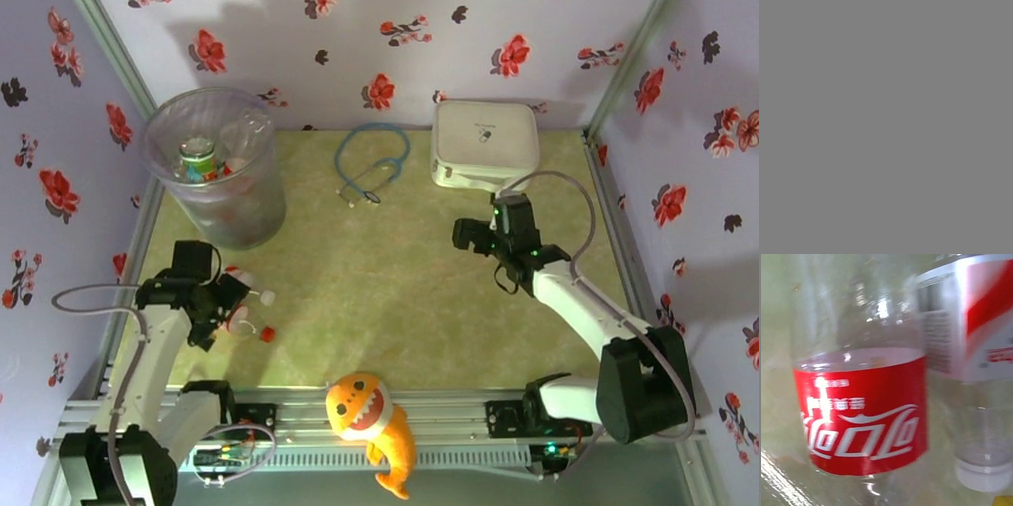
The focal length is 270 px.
How far is the red-labelled bottle @ 860,415 from my fingertips? Give it in cm. Leave out the unit.

2.9

Which way should you move, and how far in each direction, so you point directly at the white-and-red-labelled bottle @ 1001,319? Give it in cm.

5.3 to the right, 5.1 up

By how much should the gripper move forward to bring its tips level with the white-and-red-labelled bottle @ 1001,319? Give it in cm. Leave out the unit.

4.4

